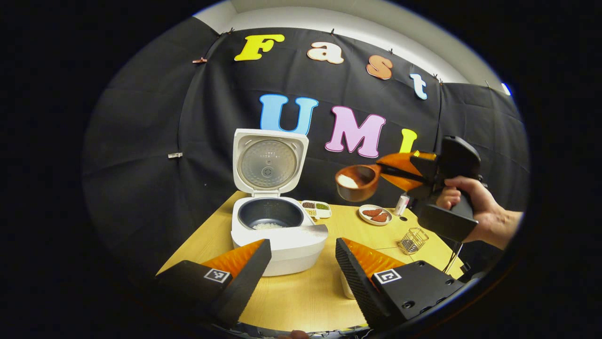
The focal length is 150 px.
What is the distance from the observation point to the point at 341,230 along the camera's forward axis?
61.6cm

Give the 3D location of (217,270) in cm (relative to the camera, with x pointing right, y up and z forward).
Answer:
(-5.6, -7.4, 6.9)

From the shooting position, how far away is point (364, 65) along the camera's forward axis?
0.66 meters

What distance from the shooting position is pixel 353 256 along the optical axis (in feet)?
0.34

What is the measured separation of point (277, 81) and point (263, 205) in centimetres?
74.0

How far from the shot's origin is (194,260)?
29.7cm

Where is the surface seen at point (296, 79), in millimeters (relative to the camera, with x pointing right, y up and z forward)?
(-33, 595, 698)

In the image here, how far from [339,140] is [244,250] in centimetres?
82.0

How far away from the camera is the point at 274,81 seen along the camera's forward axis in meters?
0.69

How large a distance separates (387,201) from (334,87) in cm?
93.0

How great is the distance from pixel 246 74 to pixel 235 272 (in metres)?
0.97

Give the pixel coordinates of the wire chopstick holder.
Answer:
(413,240)

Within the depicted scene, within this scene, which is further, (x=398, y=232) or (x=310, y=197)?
(x=310, y=197)

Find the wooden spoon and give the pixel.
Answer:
(355, 181)

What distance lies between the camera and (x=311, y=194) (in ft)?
3.05

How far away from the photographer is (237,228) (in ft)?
1.17

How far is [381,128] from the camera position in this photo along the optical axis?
2.654 ft

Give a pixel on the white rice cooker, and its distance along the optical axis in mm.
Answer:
[282,235], 311 mm

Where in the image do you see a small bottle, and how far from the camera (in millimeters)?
(402, 204), 751 millimeters

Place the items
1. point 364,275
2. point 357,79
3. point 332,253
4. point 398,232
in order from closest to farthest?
point 364,275 < point 332,253 < point 398,232 < point 357,79

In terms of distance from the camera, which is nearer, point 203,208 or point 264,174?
point 264,174
